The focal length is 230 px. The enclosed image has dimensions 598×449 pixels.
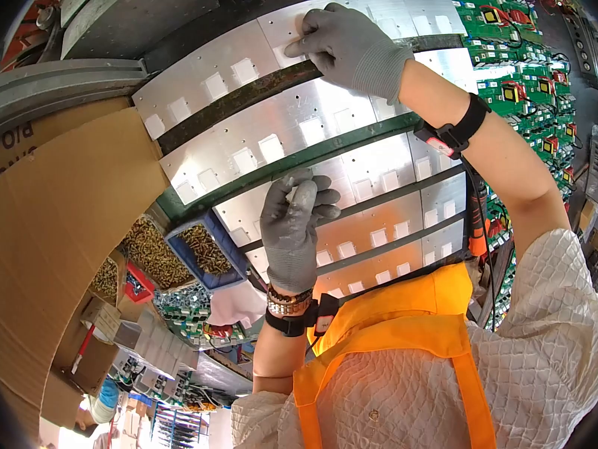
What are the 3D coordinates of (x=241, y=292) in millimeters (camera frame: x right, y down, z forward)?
(-132, 156, 501)

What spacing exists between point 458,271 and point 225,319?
0.555 m

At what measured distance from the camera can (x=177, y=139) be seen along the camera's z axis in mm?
307

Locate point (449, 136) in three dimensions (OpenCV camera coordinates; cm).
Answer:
(16.2, -9.3, 19.5)

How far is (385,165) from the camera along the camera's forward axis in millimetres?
320

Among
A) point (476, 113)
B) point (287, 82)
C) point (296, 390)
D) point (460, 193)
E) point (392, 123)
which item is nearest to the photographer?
point (476, 113)

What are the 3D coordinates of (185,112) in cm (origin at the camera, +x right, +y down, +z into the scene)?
(-16.1, -15.5, 26.6)

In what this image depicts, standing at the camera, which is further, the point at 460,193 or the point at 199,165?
the point at 460,193

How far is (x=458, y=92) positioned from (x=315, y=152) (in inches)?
8.73

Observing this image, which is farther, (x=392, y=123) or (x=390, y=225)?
(x=390, y=225)

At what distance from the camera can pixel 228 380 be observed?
0.812 metres

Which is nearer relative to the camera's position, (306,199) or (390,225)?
(306,199)

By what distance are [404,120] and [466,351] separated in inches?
12.85

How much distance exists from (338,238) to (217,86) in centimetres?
30.4

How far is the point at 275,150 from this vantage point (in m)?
0.304

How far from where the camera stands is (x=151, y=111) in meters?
0.255

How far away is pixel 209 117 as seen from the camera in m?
0.298

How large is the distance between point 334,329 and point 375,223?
251mm

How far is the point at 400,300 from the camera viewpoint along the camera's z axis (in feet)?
1.279

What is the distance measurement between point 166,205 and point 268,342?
0.288m

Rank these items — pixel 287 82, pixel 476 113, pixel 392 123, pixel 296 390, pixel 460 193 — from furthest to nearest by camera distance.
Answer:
1. pixel 460 193
2. pixel 392 123
3. pixel 287 82
4. pixel 296 390
5. pixel 476 113

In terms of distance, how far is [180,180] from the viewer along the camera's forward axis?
31.6 cm

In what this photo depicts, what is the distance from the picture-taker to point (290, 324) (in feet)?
0.960
